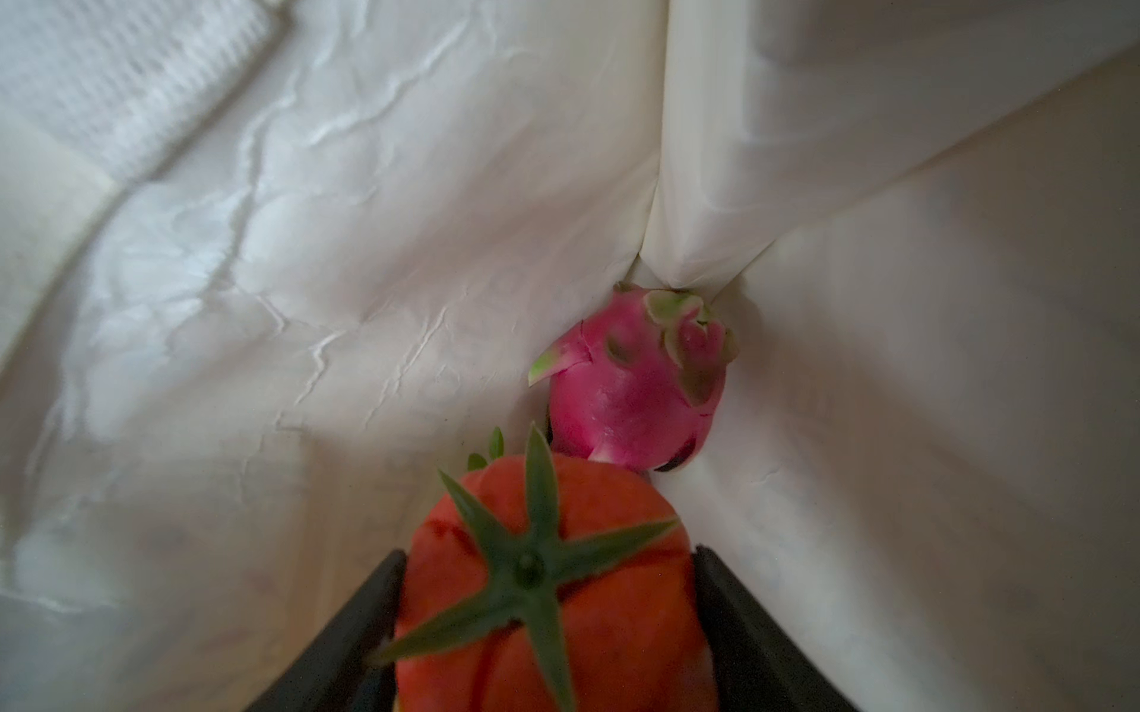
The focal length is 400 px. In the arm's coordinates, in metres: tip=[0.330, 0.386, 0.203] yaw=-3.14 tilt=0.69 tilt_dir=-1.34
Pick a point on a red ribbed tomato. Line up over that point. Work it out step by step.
Red ribbed tomato: pixel (554, 604)
Where the gripper would land: (546, 572)
Error right in the image ≈ 0.006 m
Error up in the image ≈ 0.002 m
Image right, in the arm's axes = (cos(yaw), sin(yaw)) = (cos(-3.14), sin(-3.14)) = (-1.000, -0.002)
Image up, in the arm's axes = (-sin(yaw), cos(yaw)) = (0.002, -1.000)
Move = error right × image right + error up × image up = 0.006 × (-1.000, -0.002) + 0.002 × (0.002, -1.000) = (-0.006, -0.002) m
Goal = tip + move = (0.330, 0.386) + (-0.006, -0.002) = (0.324, 0.384) m
Length of the move = √((-0.006)² + (-0.002)²) = 0.006 m
Lined up already (within 0.02 m)? 0.006 < 0.02, so yes
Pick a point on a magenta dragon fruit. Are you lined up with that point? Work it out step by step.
Magenta dragon fruit: pixel (636, 394)
Where the gripper would land: (546, 572)
Error right in the image ≈ 0.024 m
Error up in the image ≈ 0.045 m
Image right, in the arm's axes = (cos(yaw), sin(yaw)) = (cos(-3.14), sin(-3.14)) = (-1.000, -0.002)
Image up, in the arm's axes = (-sin(yaw), cos(yaw)) = (0.002, -1.000)
Move = error right × image right + error up × image up = 0.024 × (-1.000, -0.002) + 0.045 × (0.002, -1.000) = (-0.024, -0.045) m
Goal = tip + move = (0.330, 0.386) + (-0.024, -0.045) = (0.306, 0.341) m
Length of the move = √((-0.024)² + (-0.045)²) = 0.051 m
Lined up (within 0.02 m)? 0.051 ≥ 0.02, so no
